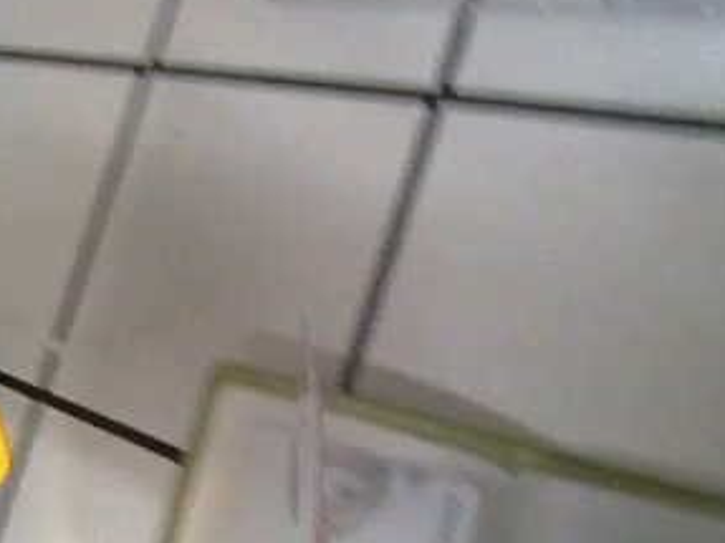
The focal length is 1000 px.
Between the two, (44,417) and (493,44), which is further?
(44,417)

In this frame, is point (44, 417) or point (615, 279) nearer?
point (615, 279)

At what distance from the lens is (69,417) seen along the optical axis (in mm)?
272

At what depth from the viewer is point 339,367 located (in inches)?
9.06

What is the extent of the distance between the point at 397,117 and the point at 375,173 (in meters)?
0.014

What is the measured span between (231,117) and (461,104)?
6.8cm

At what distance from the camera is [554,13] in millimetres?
226

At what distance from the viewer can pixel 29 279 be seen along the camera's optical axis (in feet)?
0.974

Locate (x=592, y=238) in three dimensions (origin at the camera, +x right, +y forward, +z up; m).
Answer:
(0.046, 0.207, 0.006)

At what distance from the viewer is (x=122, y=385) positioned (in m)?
0.265

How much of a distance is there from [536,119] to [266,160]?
73mm

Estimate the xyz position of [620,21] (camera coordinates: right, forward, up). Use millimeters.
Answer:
(53, 217, 52)

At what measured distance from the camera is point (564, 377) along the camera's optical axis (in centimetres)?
20.2

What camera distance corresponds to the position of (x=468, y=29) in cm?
23.7

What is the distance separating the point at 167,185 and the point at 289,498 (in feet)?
0.324

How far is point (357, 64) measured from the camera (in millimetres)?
252

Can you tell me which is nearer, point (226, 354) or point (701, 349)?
point (701, 349)
